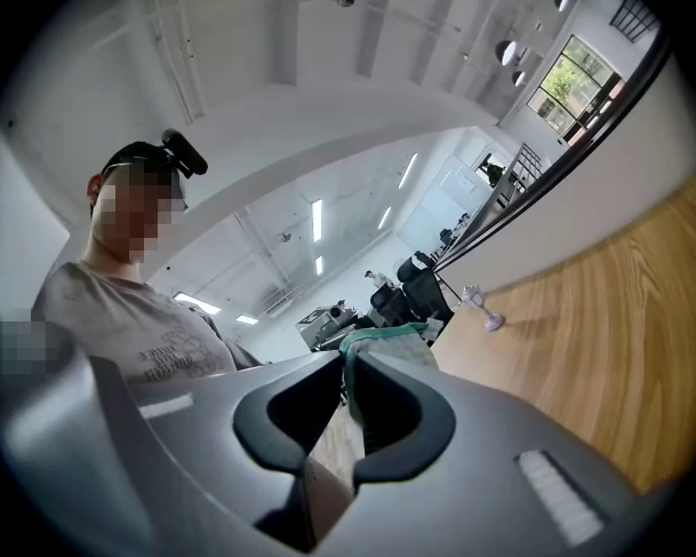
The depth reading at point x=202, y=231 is 93 cm.
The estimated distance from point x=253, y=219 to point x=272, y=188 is 224 cm.
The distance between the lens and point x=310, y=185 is 334 cm.
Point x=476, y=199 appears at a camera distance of 396 cm.
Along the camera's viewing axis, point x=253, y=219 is 292 cm out.
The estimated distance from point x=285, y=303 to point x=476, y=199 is 673 cm.
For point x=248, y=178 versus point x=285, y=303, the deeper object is point x=285, y=303.
